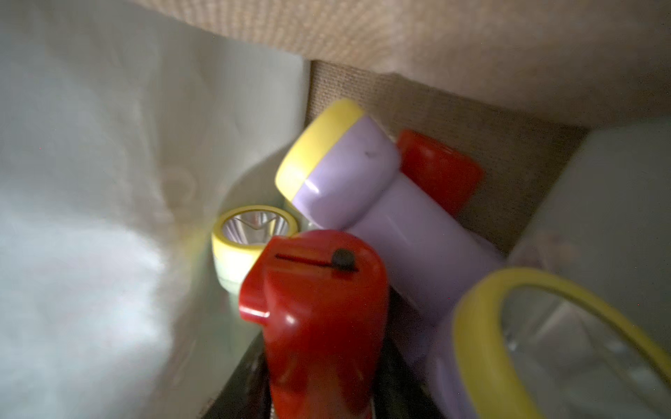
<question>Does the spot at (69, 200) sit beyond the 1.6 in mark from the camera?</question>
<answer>yes</answer>
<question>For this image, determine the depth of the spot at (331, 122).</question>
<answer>3.7 in</answer>
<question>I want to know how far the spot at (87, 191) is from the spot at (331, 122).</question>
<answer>3.1 in</answer>
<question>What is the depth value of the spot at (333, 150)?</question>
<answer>3.6 in</answer>
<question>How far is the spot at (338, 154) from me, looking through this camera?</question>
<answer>3.6 in</answer>
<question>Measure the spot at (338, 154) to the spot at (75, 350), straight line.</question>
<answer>4.4 in</answer>
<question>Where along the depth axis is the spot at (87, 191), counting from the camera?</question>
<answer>2.5 in</answer>
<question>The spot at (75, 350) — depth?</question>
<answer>3.2 in</answer>
